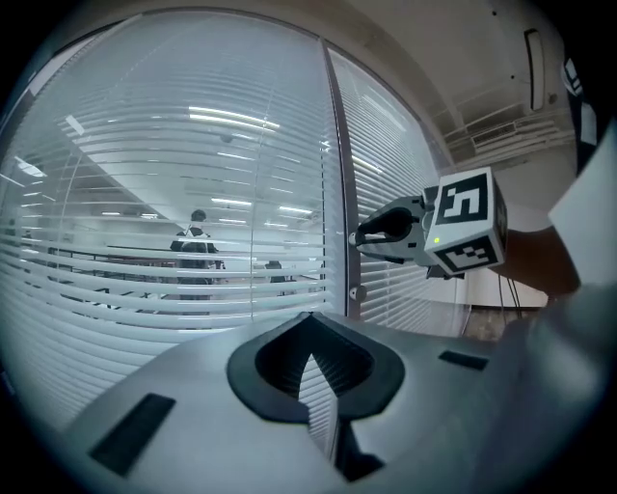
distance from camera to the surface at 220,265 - 170 mm.
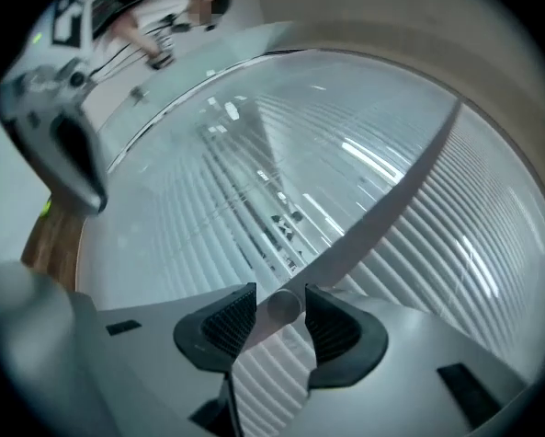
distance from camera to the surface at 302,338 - 112 mm.
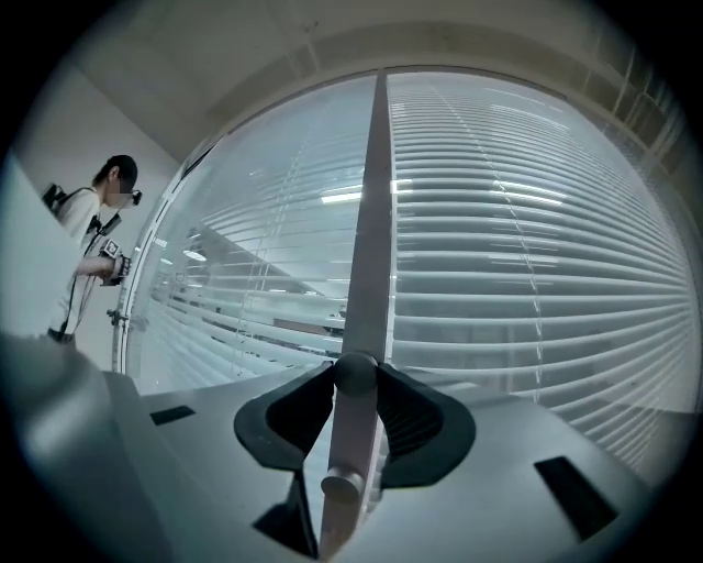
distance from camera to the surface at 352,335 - 126 mm.
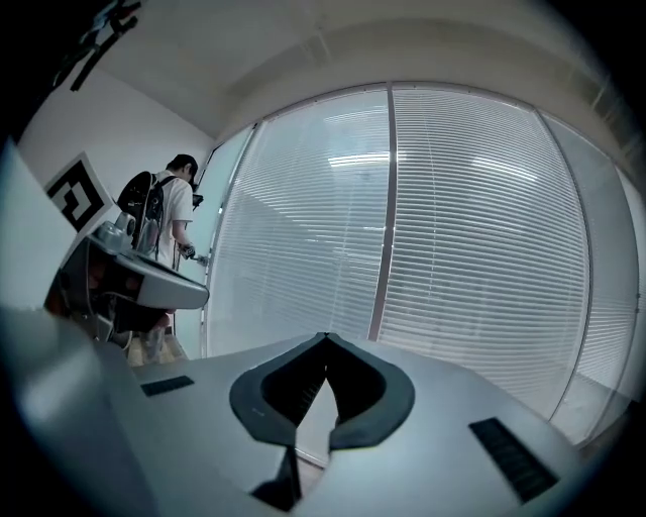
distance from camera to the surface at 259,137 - 1018 mm.
